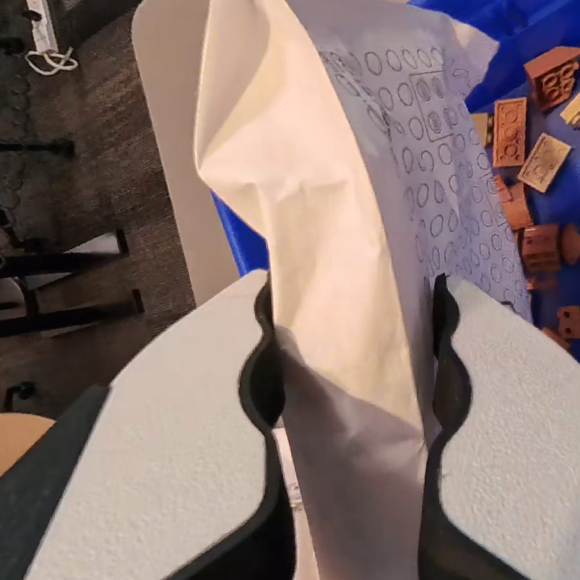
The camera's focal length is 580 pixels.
Q1. Quick one: depth of the spot at x=569, y=516? Answer in cm. Write numbers in words.
A1. seven centimetres

Q2. What's the z-distance of the spot at x=216, y=374 from the camera? Answer in cm. Write numbers in words.
A2. ten centimetres

Q3. Looking at this photo, would you say the spot at x=469, y=373 is nearer to the camera than the spot at x=126, y=354? Write 1 for yes and 0 for no.
A3. 1

